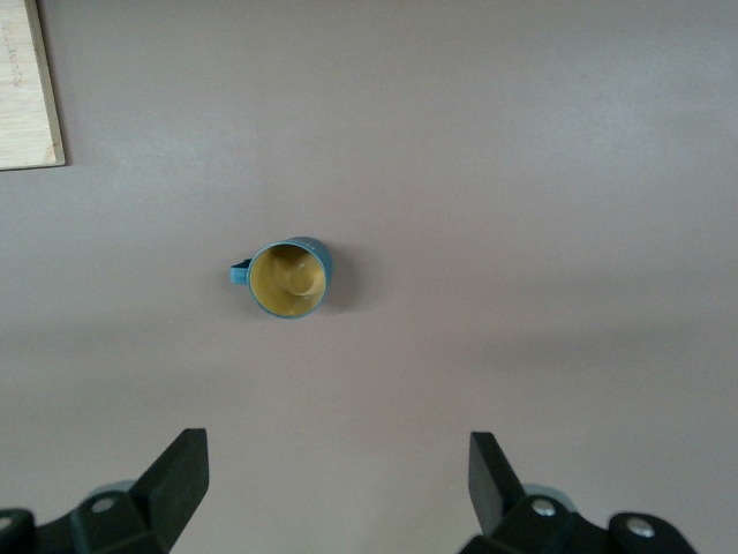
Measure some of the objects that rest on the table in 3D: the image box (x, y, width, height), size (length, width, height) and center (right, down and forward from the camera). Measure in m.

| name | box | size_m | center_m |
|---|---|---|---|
| blue mug | [231, 237, 101, 82] | [0.091, 0.091, 0.097] | [-0.083, -0.005, 0.507] |

